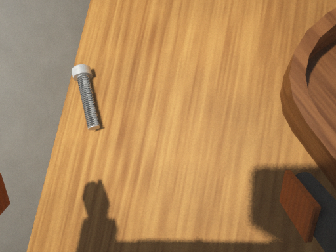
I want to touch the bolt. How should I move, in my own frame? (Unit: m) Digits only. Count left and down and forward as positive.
0.042, -0.016, 0.074
